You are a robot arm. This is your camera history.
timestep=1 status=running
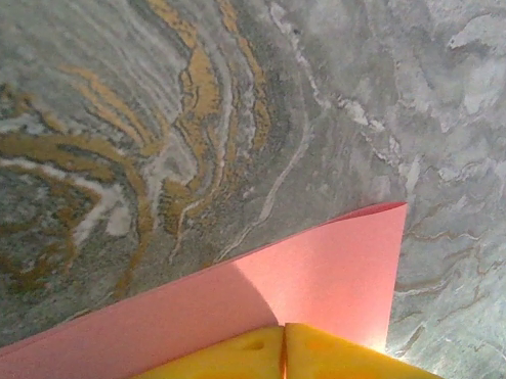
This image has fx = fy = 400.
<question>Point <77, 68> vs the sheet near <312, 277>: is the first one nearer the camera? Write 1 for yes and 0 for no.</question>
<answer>1</answer>
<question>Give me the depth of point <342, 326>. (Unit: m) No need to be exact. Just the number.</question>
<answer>0.11</answer>
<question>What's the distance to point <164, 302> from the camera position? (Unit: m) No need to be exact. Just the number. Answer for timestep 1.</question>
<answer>0.07</answer>
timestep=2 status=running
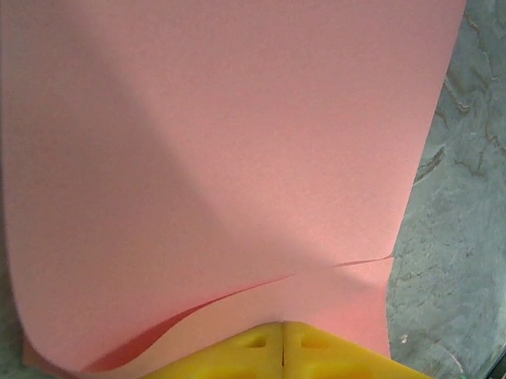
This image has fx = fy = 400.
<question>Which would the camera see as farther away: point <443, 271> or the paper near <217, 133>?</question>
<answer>point <443, 271></answer>
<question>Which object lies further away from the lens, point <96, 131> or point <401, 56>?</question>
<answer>point <401, 56></answer>
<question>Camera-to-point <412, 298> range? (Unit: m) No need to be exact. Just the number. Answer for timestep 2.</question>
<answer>0.15</answer>
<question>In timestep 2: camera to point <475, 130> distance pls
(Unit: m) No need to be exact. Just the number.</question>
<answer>0.15</answer>
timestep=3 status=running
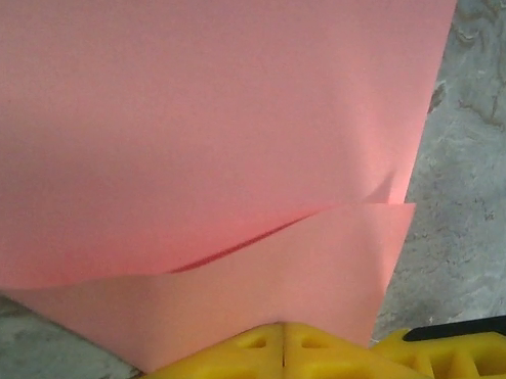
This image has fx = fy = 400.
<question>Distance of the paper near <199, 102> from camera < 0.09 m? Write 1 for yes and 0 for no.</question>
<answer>1</answer>
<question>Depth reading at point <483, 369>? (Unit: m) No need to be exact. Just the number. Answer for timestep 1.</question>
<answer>0.22</answer>
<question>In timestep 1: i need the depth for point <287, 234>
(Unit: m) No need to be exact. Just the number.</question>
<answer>0.08</answer>
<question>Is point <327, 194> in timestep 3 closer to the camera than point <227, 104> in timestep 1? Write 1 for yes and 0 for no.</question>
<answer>0</answer>
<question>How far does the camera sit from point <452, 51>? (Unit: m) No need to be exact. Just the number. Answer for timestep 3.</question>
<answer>0.11</answer>
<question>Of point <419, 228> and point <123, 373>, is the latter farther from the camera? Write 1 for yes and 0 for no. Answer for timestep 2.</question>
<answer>0</answer>
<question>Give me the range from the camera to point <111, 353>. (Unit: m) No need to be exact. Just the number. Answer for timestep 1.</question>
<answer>0.07</answer>
